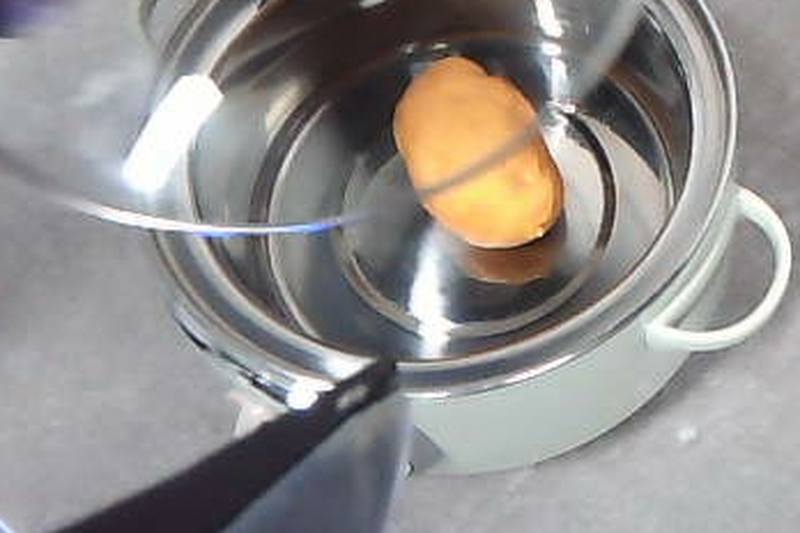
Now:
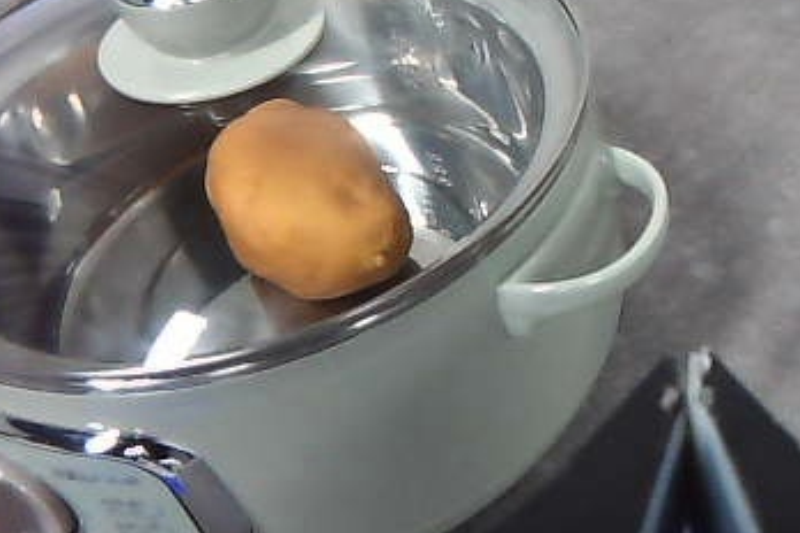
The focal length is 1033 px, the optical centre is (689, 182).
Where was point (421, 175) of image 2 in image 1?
[573, 115]
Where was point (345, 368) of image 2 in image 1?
[532, 388]
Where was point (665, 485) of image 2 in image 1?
on the gripper
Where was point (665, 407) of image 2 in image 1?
on the gripper
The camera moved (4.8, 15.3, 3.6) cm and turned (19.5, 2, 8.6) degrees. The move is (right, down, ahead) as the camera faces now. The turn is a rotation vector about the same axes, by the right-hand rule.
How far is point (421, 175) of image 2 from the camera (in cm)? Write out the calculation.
Match in image 1: (573, 115)
Lens distortion: small
Corrected for the turn = (573, 115) rotated by (-19.5, -2, -8.6) degrees = (549, 496)
Parallax in y = 496 − 175 = 321 px
Pixels from centre = 496 − 182 = 314 px
Depth = (focal length × move down − pixels from centre × move ahead) / parallax = (1033 × 15.3 − 314 × 3.6) / 321 = (15804.9 − 1130.4) / 321 = 14674.5 / 321 = 45.7 cm
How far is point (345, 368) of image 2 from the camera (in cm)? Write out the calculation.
Match in image 1: (532, 388)
Lens distortion: small
Corrected for the turn = (532, 388) rotated by (-19.5, -2, -8.6) degrees = (536, 828)
Parallax in y = 828 − 368 = 460 px
Pixels from centre = 828 − 182 = 646 px
Depth = (focal length × move down − pixels from centre × move ahead) / parallax = (1033 × 15.3 − 646 × 3.6) / 460 = (15804.9 − 2325.6) / 460 = 13479.3 / 460 = 29.3 cm
